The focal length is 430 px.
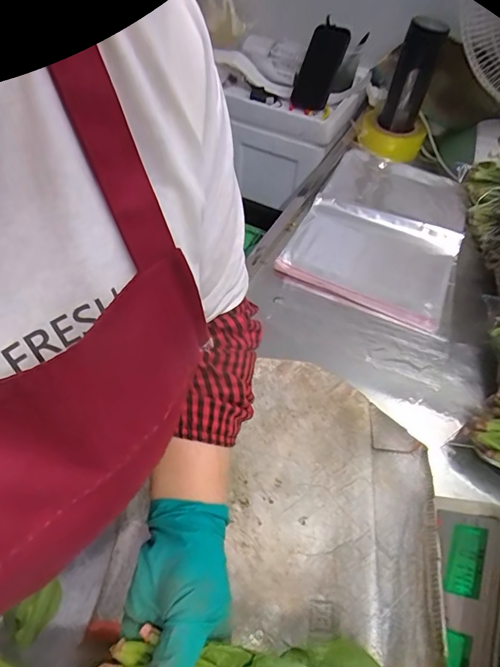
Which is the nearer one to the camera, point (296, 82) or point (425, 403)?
point (425, 403)

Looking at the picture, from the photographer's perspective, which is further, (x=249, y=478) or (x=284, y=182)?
(x=284, y=182)

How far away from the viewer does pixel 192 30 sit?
0.219 metres

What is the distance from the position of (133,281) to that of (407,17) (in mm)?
805

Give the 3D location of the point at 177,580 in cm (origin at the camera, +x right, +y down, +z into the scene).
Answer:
(-4.9, 16.5, 28.5)

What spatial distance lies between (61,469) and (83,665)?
235mm

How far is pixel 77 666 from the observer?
34.2cm

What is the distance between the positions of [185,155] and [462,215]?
0.659 m

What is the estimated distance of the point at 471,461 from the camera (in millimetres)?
478

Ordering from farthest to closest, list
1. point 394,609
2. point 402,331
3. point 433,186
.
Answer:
point 433,186
point 402,331
point 394,609

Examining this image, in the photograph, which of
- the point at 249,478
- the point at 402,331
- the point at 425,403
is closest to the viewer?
the point at 249,478

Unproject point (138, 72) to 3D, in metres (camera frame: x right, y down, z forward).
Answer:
(-0.053, -0.123, 0.201)

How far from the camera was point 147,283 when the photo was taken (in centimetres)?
23.5

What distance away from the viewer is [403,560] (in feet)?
1.263

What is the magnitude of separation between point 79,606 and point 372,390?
391mm

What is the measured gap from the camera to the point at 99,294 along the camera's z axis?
219 mm

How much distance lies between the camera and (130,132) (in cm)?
20.8

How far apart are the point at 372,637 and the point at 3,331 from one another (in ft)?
1.188

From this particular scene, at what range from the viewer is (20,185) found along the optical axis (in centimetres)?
18.5

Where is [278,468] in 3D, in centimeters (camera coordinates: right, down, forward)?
(3.0, 14.5, 45.7)

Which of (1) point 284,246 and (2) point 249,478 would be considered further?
(1) point 284,246

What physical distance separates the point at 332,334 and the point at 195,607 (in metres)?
0.382

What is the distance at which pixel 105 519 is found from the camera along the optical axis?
10.48 inches
